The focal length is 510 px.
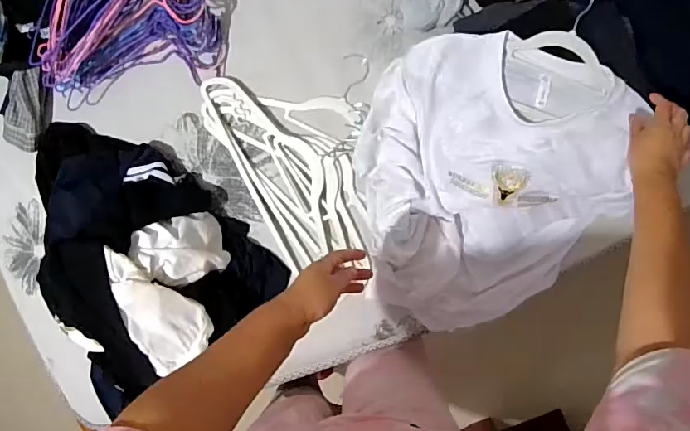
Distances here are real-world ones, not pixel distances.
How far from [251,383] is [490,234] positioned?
472mm

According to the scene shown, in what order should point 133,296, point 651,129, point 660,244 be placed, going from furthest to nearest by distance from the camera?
point 133,296 > point 651,129 > point 660,244

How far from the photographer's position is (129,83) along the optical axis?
0.845m

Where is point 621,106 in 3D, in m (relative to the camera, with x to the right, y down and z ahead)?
(0.395, -0.154, 0.641)

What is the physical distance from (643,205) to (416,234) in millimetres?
378

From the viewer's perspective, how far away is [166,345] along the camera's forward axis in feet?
2.571

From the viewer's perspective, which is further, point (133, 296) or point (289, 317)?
point (133, 296)

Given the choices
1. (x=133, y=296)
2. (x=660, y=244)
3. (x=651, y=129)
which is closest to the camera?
(x=660, y=244)

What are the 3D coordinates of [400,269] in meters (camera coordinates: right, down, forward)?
(0.087, 0.085, 0.801)

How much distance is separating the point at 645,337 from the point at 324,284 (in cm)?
34.2

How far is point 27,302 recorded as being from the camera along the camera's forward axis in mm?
969

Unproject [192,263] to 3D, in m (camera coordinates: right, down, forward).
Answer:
(-0.244, 0.078, 0.788)

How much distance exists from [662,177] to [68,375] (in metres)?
1.150

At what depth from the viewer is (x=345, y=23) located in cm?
79.3

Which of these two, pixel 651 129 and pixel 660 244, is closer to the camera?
pixel 660 244

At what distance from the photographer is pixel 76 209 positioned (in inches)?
31.60

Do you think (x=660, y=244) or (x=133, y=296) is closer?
(x=660, y=244)

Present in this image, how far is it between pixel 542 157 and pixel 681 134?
0.219 m

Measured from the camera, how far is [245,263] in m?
0.859

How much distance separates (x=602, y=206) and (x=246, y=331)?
1.893 ft

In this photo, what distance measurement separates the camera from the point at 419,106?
768 mm

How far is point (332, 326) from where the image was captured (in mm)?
855

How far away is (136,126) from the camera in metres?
0.852
